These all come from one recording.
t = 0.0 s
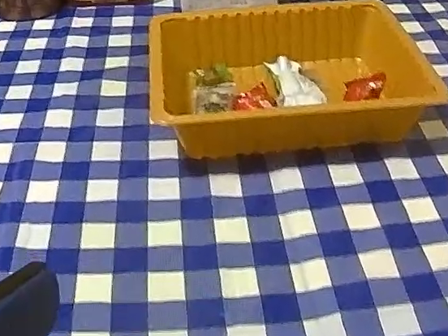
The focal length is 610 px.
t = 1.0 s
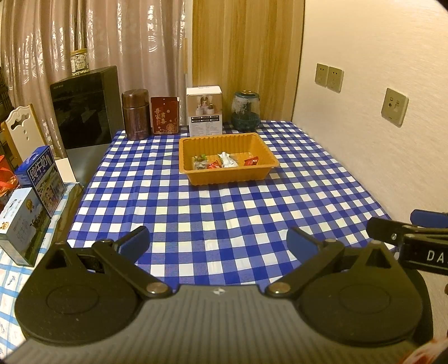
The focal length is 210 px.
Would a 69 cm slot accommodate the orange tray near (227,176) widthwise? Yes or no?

yes

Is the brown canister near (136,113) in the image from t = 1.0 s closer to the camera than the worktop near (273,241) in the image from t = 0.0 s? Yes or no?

no

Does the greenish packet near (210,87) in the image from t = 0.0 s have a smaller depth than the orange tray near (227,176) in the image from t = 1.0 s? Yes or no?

no

